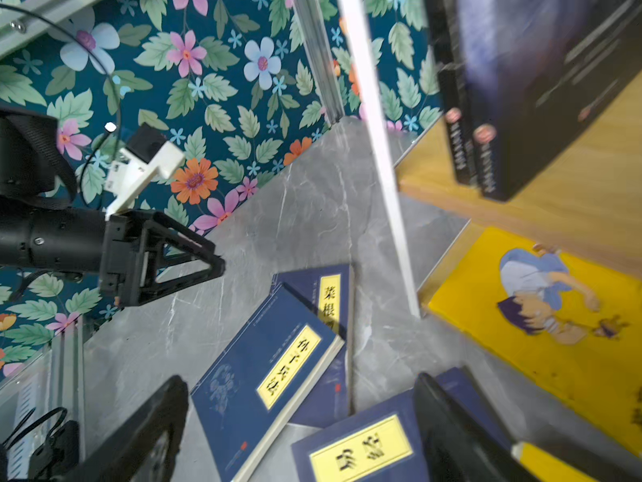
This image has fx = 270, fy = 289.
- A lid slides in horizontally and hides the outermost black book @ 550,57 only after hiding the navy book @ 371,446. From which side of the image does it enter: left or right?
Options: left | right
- left
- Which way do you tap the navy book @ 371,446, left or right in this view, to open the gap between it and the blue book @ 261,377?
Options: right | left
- right
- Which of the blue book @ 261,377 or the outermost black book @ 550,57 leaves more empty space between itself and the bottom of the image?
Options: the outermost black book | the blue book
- the outermost black book
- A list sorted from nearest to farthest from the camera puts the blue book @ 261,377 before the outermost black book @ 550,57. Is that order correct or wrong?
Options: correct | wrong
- wrong
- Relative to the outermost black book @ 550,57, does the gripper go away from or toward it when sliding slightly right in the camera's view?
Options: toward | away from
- toward
